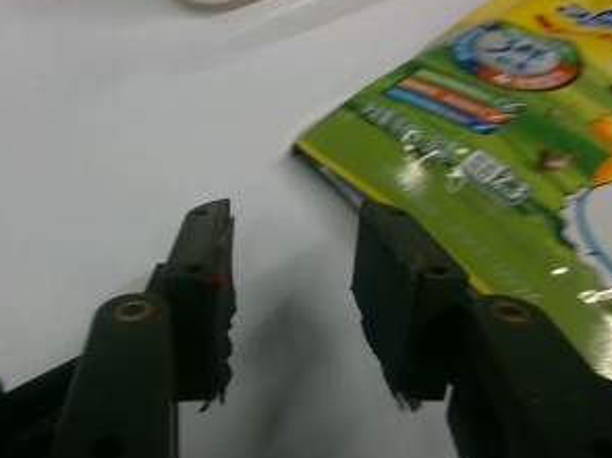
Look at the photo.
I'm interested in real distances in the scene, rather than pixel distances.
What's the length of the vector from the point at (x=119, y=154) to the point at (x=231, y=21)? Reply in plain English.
Just about 8.6 cm.
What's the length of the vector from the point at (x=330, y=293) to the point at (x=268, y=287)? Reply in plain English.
Just about 1.8 cm.
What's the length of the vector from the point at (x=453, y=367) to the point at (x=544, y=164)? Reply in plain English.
Just about 8.2 cm.
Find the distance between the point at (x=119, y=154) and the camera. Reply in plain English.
It's about 15.3 cm away.
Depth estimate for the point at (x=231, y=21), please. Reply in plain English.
The camera is 19.7 cm from the point at (x=231, y=21).
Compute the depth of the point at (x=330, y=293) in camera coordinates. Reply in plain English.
Estimated at 13.2 cm.
